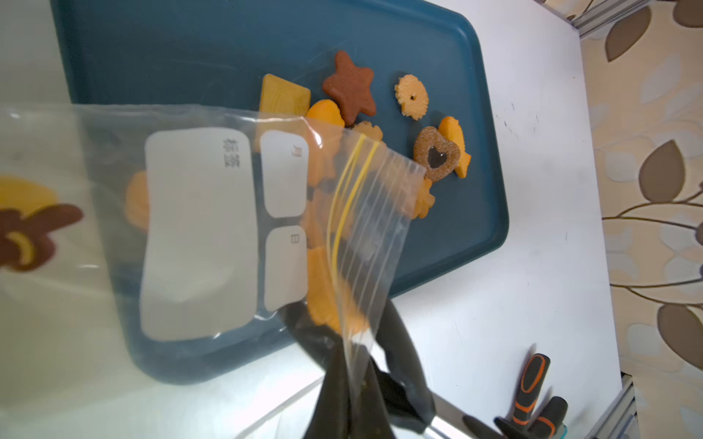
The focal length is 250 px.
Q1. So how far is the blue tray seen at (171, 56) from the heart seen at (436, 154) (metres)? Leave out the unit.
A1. 0.216

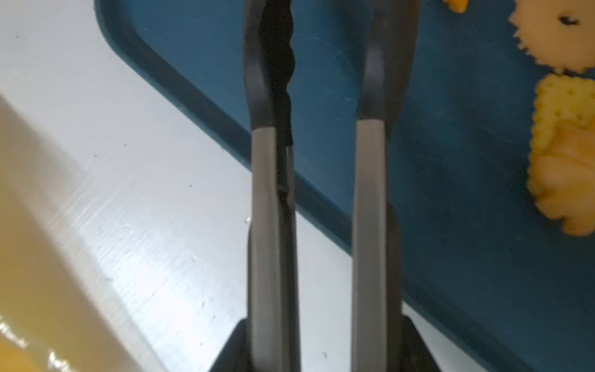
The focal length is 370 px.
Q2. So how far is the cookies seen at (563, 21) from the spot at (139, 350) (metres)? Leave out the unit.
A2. 0.227

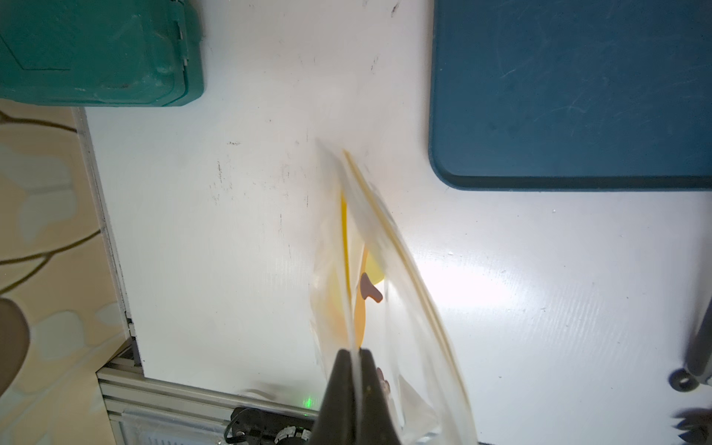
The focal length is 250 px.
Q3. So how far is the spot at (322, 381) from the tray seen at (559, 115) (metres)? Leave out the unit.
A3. 0.360

